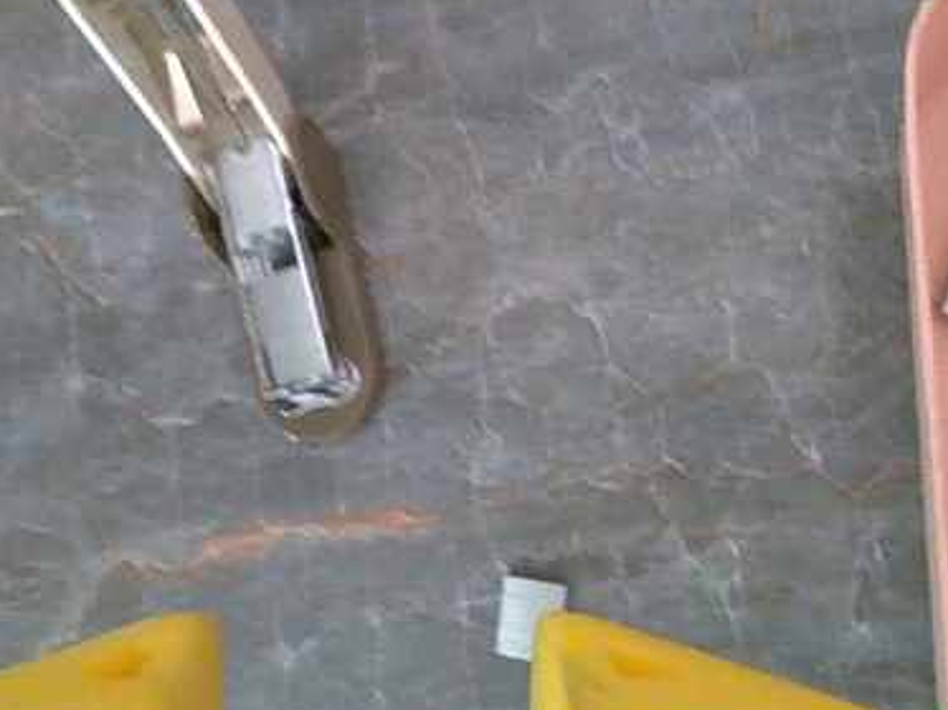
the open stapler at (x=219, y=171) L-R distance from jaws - Left 33 mm
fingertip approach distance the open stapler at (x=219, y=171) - 126 mm
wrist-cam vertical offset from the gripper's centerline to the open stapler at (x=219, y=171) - Up 5 mm
